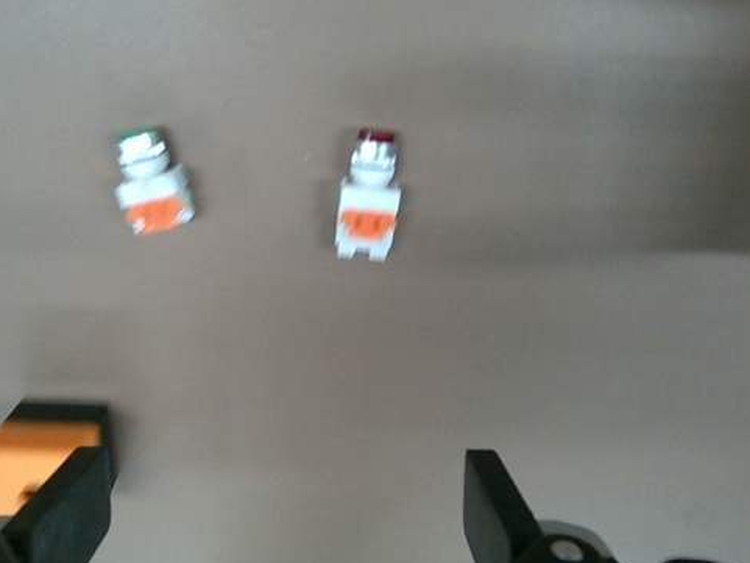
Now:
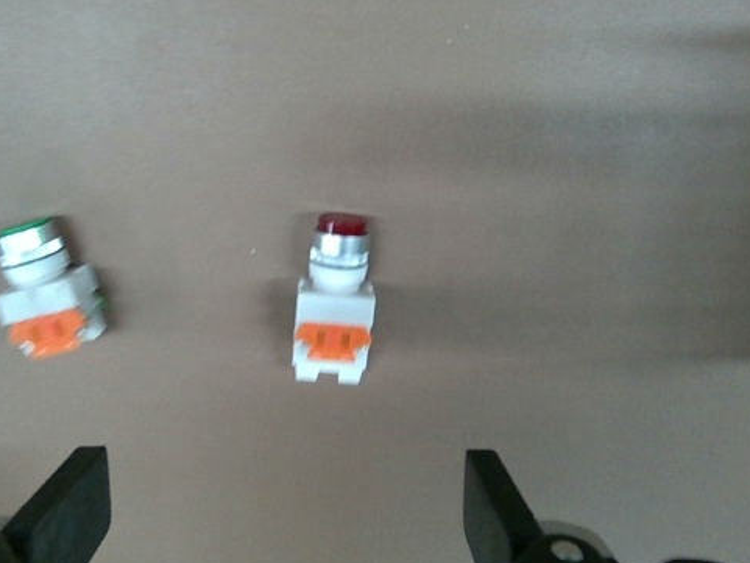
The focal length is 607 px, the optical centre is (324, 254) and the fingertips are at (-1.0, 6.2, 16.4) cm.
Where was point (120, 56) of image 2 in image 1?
[210, 3]
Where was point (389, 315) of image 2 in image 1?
[410, 206]
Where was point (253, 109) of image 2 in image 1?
[310, 46]
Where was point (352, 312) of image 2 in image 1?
[382, 203]
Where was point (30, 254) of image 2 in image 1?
[141, 155]
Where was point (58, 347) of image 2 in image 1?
[160, 226]
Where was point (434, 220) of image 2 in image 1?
[446, 134]
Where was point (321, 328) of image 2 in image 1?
[359, 214]
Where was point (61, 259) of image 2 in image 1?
[163, 159]
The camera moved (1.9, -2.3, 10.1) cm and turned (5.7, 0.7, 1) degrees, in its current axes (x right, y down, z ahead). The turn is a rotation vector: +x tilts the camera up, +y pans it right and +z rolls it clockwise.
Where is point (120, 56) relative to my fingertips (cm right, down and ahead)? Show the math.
Same point in image 1: (210, 3)
Lens distortion: small
Corrected for the turn = (210, 3) rotated by (-5.7, -0.7, -1) degrees = (203, 73)
Shift in x = 203 - 120 = 83 px
Pixels from centre = 203 - 324 = -121 px
Depth = (focal length * move right - pixels from centre * move ahead) / shift = (607 * 1.9 - (-121) * 10.1) / 83 = (1153.3 - (-1222.1)) / 83 = 2375.4 / 83 = 28.6 cm
Right of the camera = (x - centre x) * depth / focal length = (120 - 324) * 28.6 / 607 = -9.6 cm
Down from the camera = (y - centre y) * depth / focal length = (56 - 254) * 28.6 / 607 = -9.3 cm
Offset = (right, down, depth) - fingertips = (-9.6, -9.3, 28.6) - (-1.0, 6.2, 16.4) = (-8.6, -15.5, 12.2) cm
Between the fingers? no
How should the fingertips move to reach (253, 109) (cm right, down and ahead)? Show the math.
Same point in image 1: (310, 46)
Lens distortion: small
Corrected for the turn = (310, 46) rotated by (-5.7, -0.7, -1) degrees = (300, 112)
Shift in x = 300 - 253 = 47 px
Pixels from centre = 300 - 324 = -24 px
Depth = (focal length * move right - pixels from centre * move ahead) / shift = (607 * 1.9 - (-24) * 10.1) / 47 = (1153.3 - (-242.4)) / 47 = 1395.7 / 47 = 29.7 cm
Right of the camera = (x - centre x) * depth / focal length = (253 - 324) * 29.7 / 607 = -3.5 cm
Down from the camera = (y - centre y) * depth / focal length = (109 - 254) * 29.7 / 607 = -7.1 cm
Offset = (right, down, depth) - fingertips = (-3.5, -7.1, 29.7) - (-1.0, 6.2, 16.4) = (-2.5, -13.3, 13.3) cm
Between the fingers? no
